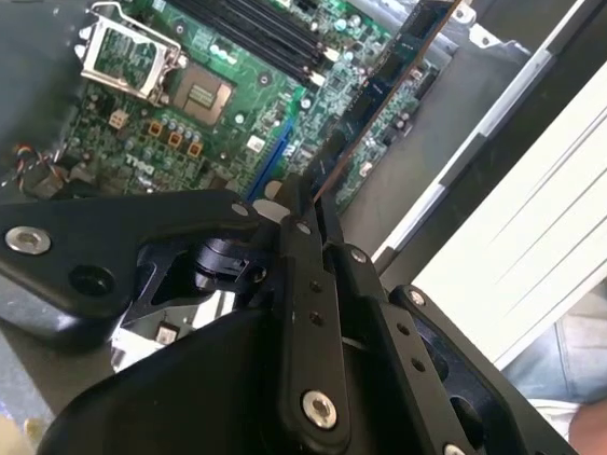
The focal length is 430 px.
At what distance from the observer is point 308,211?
139 millimetres

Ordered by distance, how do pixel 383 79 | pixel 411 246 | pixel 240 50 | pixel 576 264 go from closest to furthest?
pixel 383 79
pixel 411 246
pixel 240 50
pixel 576 264

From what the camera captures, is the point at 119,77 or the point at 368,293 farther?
the point at 119,77

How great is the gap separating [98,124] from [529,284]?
46.7 centimetres

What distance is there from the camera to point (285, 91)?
34.8cm

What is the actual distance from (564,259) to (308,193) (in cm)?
41.9

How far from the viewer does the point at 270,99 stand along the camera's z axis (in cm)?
35.1

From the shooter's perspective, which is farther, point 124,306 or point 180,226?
point 180,226

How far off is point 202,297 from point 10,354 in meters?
0.047

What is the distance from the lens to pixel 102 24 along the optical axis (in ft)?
0.981

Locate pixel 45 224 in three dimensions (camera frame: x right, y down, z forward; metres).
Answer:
(-0.045, 0.000, 0.073)

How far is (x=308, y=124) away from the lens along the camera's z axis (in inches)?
14.25

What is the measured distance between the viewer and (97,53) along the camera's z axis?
0.311 meters

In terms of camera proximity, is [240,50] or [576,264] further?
[576,264]

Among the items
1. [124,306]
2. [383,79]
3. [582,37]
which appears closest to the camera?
[124,306]

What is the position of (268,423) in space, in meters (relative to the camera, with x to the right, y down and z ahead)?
(-0.005, 0.029, 0.063)

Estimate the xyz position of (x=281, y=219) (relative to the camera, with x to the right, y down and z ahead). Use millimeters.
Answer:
(-6, -2, 123)

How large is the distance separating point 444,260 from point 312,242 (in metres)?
0.363

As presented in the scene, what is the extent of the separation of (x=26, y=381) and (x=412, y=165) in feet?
0.959

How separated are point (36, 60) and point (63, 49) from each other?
3.2 centimetres

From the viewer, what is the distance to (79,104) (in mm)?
355

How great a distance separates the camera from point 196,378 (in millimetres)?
67

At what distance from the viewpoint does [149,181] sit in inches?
15.14
